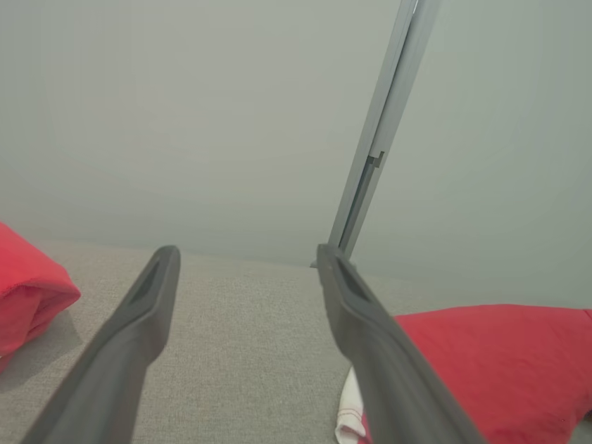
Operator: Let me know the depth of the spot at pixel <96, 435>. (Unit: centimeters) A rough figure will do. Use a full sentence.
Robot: Looking through the camera, the spot at pixel <96, 435> is about 5cm away.
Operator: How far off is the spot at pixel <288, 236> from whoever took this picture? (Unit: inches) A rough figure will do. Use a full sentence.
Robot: The spot at pixel <288, 236> has a depth from the camera of 29in.
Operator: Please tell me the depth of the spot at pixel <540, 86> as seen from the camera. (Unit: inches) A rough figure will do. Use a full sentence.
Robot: The distance from the camera to the spot at pixel <540, 86> is 29in.
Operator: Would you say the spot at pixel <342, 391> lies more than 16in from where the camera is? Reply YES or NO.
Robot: NO.
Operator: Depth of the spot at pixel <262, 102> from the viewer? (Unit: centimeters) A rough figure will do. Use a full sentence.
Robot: The spot at pixel <262, 102> lies at roughly 62cm from the camera.
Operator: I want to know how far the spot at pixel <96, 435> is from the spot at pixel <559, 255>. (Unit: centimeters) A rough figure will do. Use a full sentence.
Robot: A string stretched from the spot at pixel <96, 435> to the spot at pixel <559, 255> would measure 116cm.
